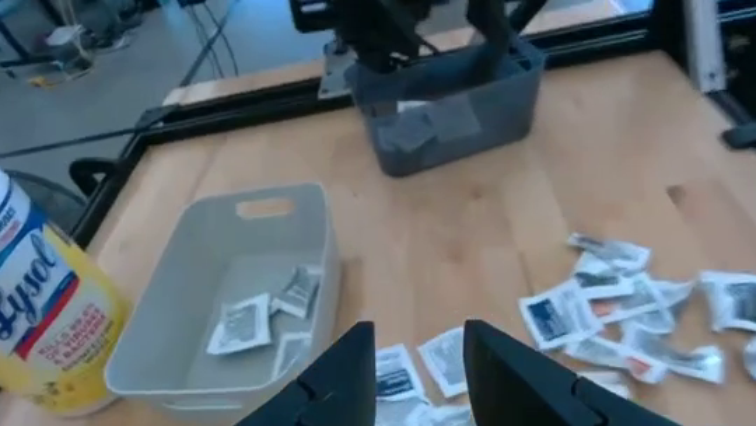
Suppose I mirror this picture across its vertical axis. Would the light grey bin at column 237, row 250 then appear on the left or right? right
If an object sitting exactly at the photo's centre swapped places with the white packet at column 557, row 314, which way would that object move, left or right? right
